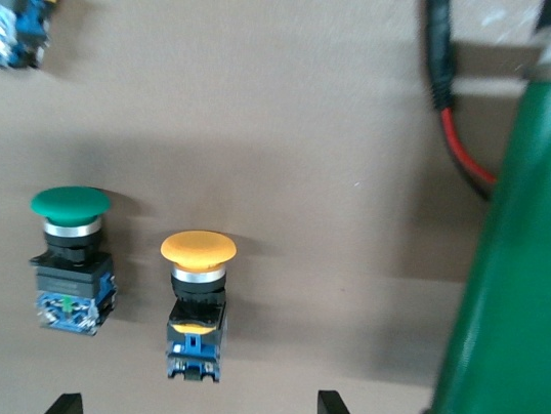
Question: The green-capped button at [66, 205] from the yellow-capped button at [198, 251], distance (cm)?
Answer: about 7.1 centimetres

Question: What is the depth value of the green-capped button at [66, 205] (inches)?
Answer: about 7.9 inches

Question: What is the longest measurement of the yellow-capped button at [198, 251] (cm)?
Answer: about 3.8 centimetres

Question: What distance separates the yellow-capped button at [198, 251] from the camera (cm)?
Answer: about 20.0 centimetres

